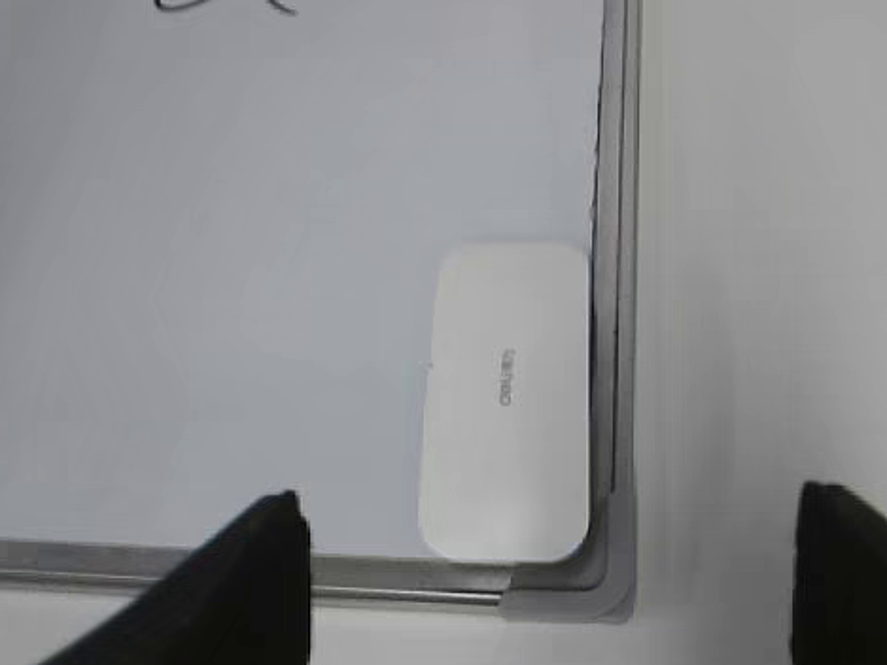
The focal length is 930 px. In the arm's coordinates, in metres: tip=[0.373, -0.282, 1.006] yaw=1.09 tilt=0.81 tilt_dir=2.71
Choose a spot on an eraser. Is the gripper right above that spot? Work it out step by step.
Eraser: pixel (505, 403)
Where the gripper would land: (576, 661)
Offset right in the image ≈ -0.023 m
Offset up in the image ≈ 0.087 m
Image right, in the arm's axes = (cos(yaw), sin(yaw)) = (cos(1.09), sin(1.09)) = (0.462, 0.887)
Image up, in the arm's axes = (-sin(yaw), cos(yaw)) = (-0.887, 0.462)
Move = offset right × image right + offset up × image up = -0.023 × (0.462, 0.887) + 0.087 × (-0.887, 0.462) = (-0.088, 0.020) m
Target = tip + move = (0.373, -0.282) + (-0.088, 0.020) = (0.285, -0.262) m
Distance to move = √((-0.088)² + 0.020²) = 0.090 m
Lined up (within 0.02 m)? 0.090 ≥ 0.02, so no
